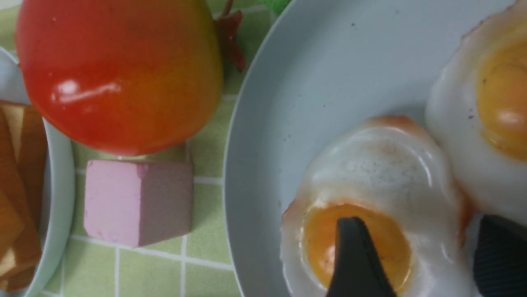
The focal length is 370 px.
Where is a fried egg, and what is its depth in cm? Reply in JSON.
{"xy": [377, 178], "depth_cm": 12.0}
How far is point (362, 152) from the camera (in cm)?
12.3
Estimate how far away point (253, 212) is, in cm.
16.2
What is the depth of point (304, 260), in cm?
13.0
